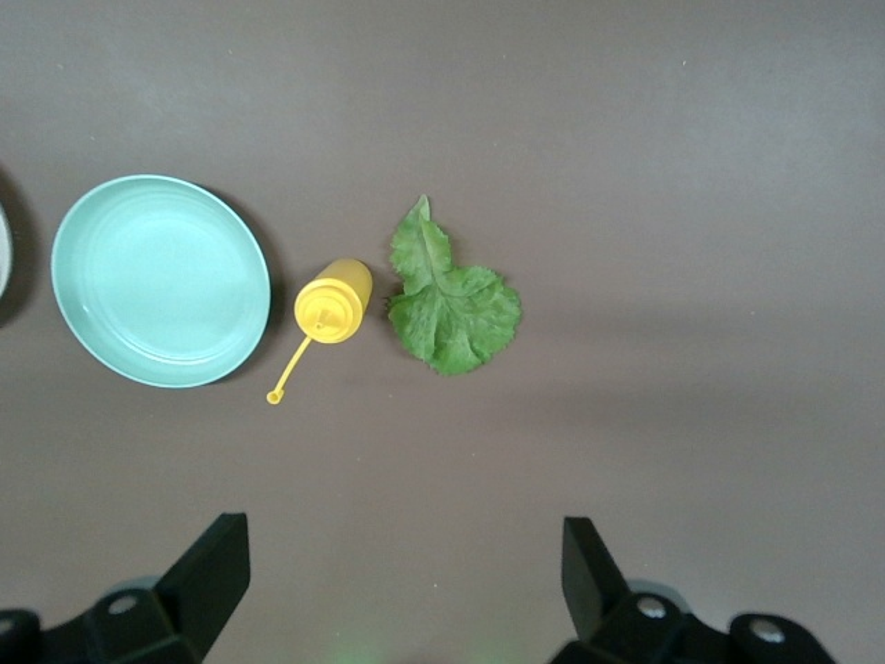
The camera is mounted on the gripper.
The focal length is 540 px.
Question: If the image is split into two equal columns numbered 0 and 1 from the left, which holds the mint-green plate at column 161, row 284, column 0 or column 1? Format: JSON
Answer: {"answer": "column 0"}

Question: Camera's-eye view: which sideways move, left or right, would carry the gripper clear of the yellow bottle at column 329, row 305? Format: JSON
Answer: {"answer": "right"}

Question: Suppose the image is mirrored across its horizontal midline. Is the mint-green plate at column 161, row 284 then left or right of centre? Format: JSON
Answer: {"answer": "left"}

